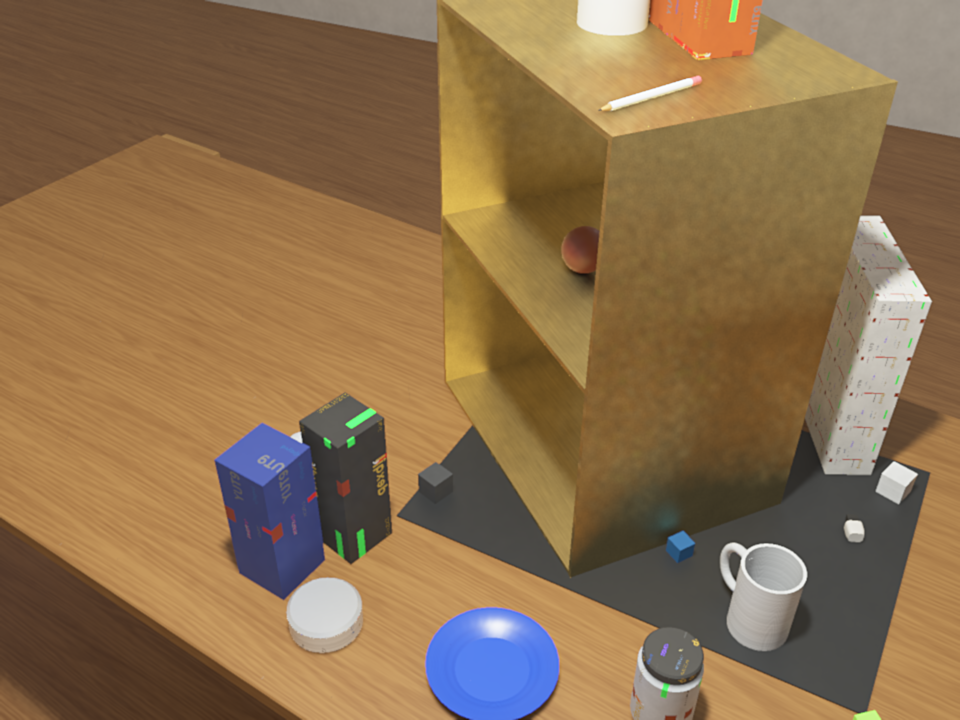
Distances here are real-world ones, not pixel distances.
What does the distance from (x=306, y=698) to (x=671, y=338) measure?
551mm

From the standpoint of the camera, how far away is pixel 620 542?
1.19 meters

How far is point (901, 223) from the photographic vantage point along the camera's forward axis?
3.18 m

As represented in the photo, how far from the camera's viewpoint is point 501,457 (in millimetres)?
1347

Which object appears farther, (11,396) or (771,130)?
(11,396)

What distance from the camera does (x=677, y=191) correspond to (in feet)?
2.96

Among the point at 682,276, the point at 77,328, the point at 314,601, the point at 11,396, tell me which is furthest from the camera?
the point at 77,328

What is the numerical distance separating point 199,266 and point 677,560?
1.01 metres

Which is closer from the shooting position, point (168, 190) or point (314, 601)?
point (314, 601)

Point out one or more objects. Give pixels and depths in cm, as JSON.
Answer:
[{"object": "box", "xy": [349, 475], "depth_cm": 112.4}, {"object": "plug", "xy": [853, 528], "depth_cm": 123.1}]

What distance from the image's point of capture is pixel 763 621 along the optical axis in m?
1.08

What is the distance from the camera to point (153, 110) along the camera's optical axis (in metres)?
3.85

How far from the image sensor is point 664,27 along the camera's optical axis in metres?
1.03

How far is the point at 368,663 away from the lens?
109.5 centimetres

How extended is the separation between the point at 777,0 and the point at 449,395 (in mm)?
2909

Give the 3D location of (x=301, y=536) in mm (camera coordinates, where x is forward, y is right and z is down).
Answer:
(1146, -209, 207)

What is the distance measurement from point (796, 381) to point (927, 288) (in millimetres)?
1992

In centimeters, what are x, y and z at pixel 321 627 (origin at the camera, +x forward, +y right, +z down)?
(109.1, -17.7, 29.9)
